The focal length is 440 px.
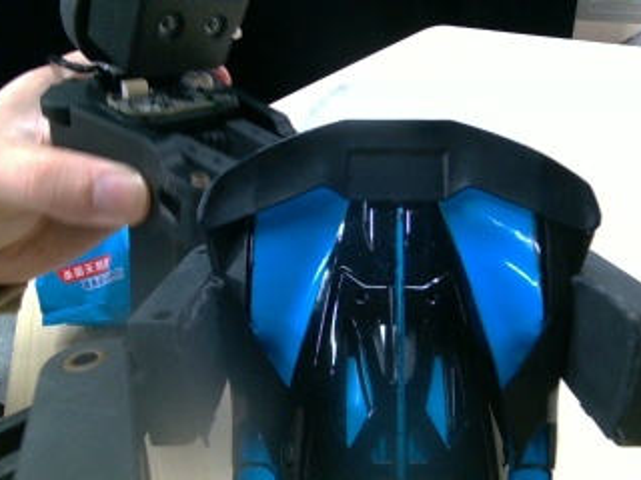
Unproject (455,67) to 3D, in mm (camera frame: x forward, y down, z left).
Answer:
(492, -200, -156)

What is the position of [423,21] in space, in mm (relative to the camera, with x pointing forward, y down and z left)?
(1235, -634, -299)

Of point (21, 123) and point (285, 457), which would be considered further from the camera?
point (21, 123)

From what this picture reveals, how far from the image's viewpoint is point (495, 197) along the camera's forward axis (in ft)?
0.23

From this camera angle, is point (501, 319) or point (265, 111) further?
point (265, 111)

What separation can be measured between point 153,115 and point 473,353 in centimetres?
11.8

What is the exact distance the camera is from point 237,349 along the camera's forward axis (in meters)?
0.07

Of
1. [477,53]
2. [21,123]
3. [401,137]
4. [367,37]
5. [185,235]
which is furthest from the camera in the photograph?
[367,37]

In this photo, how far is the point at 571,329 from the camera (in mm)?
74

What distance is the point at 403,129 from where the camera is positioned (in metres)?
0.07

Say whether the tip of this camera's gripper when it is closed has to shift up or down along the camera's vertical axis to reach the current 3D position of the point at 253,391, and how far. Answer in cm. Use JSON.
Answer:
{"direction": "down", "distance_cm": 2.0}

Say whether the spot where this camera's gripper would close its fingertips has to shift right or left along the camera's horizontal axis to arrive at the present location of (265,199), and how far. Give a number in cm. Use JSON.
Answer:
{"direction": "left", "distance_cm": 2.4}

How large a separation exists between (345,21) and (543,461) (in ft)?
3.79

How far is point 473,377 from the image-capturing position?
0.07m

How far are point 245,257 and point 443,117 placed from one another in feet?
1.25

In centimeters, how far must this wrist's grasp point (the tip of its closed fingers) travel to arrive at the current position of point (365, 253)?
4.0

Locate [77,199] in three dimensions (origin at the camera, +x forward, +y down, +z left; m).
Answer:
(0.132, -0.012, 0.071)

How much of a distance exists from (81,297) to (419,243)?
0.30 meters

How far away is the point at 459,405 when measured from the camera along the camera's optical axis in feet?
0.24

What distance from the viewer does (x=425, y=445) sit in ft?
0.24

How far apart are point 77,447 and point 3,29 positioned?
0.89 metres

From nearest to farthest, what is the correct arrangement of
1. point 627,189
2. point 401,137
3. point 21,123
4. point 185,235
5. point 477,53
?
point 401,137 → point 185,235 → point 21,123 → point 627,189 → point 477,53

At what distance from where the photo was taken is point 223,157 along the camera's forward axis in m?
0.14

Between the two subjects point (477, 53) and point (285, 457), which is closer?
point (285, 457)

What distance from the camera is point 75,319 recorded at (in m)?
0.31

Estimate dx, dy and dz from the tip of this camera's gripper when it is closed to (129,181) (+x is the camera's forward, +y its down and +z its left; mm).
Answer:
(19, -24, 71)

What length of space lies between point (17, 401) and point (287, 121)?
270mm
